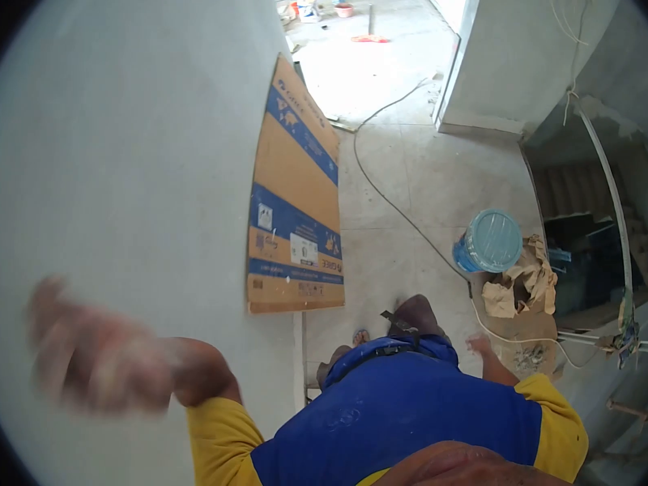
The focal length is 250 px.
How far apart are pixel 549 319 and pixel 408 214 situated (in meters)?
1.237

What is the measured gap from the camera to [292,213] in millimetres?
976

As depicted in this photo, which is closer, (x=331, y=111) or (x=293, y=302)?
(x=293, y=302)

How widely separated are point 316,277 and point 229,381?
2.686ft

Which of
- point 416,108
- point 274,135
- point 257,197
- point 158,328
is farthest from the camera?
point 416,108

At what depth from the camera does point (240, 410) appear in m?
0.256

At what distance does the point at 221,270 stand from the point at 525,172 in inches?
79.09

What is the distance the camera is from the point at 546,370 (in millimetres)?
986

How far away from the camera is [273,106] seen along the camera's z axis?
0.891 m

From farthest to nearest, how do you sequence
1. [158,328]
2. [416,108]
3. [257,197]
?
[416,108]
[257,197]
[158,328]

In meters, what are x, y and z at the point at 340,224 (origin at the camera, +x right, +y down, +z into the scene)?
(0.098, -0.112, 1.477)

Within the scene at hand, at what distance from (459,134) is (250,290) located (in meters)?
1.690

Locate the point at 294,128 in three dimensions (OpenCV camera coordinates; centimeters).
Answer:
(-13.8, -52.2, 104.7)

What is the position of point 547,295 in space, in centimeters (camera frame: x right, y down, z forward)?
(123.1, 29.2, 93.7)

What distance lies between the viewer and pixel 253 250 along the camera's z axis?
73.6 cm

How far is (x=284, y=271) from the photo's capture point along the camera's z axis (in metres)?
0.881

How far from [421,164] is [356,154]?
0.447 metres

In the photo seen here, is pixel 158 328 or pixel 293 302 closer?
pixel 158 328

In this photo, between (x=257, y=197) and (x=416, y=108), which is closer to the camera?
(x=257, y=197)

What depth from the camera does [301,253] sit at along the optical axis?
1013 millimetres

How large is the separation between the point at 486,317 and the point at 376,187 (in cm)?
107.6

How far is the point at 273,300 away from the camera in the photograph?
0.801 meters

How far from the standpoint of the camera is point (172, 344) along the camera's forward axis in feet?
0.594
